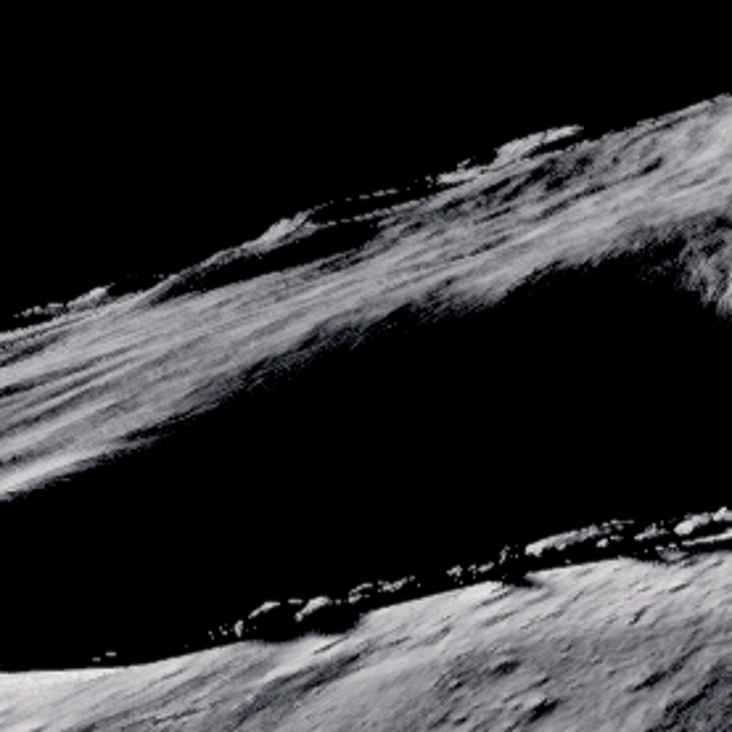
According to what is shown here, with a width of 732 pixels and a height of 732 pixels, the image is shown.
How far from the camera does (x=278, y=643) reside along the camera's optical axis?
21.4 metres

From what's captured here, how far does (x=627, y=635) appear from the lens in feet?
51.7

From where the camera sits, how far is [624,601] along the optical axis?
679 inches

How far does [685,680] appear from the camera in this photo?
14049mm

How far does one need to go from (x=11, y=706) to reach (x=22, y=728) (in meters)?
2.01

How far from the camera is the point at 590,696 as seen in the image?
14.5 metres

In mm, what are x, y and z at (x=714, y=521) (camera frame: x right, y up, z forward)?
(7987, -3420, 19175)

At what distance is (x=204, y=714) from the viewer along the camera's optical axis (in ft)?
60.4

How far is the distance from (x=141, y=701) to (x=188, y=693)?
1.23m

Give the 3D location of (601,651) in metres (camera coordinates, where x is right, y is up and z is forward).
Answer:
(4.25, -4.87, 15.55)

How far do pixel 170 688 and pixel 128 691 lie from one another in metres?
1.37

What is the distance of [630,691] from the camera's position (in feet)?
46.8

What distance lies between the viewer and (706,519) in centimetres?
1936

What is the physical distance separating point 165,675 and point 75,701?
209 cm

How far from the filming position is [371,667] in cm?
1786

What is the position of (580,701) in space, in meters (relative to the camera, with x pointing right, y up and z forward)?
(3.57, -5.26, 14.43)

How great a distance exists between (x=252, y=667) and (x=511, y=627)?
20.0 ft
